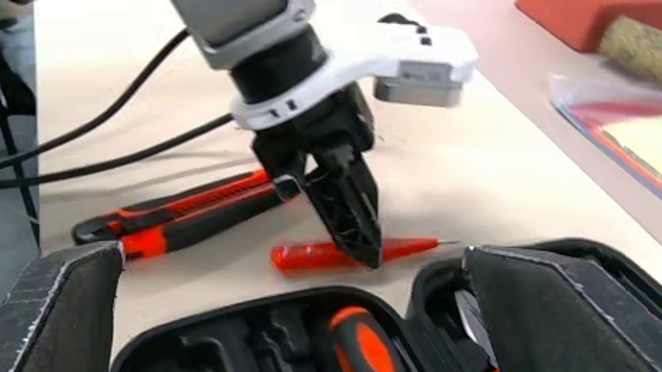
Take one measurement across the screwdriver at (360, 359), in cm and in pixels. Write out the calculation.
True size ~ 2.6 cm
Opposite edges: (339, 368), (393, 347)
Size in pixels = sqrt((393 - 339)**2 + (368 - 347)**2) = 58 px
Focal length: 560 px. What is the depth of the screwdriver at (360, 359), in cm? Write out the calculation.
Distance from the camera = focal length * true size / size in pixels = 560 * 2.6 / 58 = 25.1 cm
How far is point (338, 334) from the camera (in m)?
0.262
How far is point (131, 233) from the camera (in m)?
0.311
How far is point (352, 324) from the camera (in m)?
0.260
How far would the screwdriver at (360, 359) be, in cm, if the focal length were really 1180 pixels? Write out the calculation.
Distance from the camera = focal length * true size / size in pixels = 1180 * 2.6 / 58 = 52.9 cm
